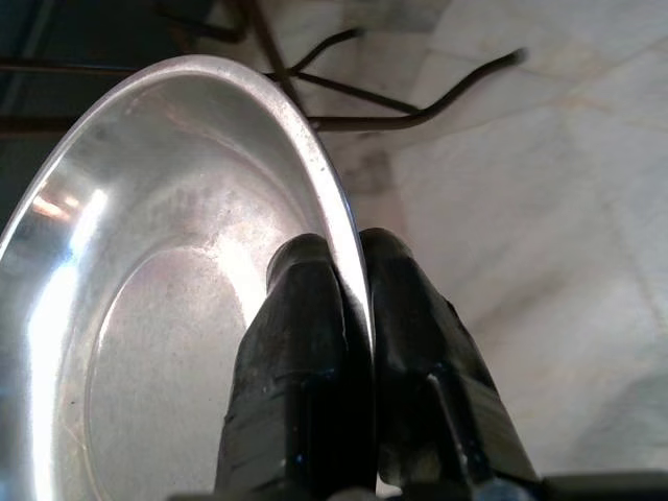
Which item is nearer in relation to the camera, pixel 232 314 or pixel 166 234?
pixel 232 314

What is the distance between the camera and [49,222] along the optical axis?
0.584 ft

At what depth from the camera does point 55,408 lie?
17.1 cm

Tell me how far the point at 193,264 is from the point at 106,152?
0.061 metres

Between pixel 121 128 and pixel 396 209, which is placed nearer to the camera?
pixel 121 128

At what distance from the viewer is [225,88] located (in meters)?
0.115

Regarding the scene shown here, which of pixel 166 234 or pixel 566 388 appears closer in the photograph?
pixel 166 234

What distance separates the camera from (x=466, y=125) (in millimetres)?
858

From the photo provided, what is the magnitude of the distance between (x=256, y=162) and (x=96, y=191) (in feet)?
0.283

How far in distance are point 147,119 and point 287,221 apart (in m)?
0.071

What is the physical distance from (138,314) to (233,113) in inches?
3.49

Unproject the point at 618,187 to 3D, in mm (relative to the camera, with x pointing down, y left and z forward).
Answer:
(-89, -449, 646)

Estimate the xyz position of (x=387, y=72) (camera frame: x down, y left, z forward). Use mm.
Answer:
(-434, -144, 1054)

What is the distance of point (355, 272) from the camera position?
0.074m

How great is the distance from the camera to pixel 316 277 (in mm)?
70

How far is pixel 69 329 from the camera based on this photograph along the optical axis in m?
0.180

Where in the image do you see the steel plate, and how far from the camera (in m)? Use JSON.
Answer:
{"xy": [146, 291], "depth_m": 0.163}

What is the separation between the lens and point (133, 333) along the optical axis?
0.524ft
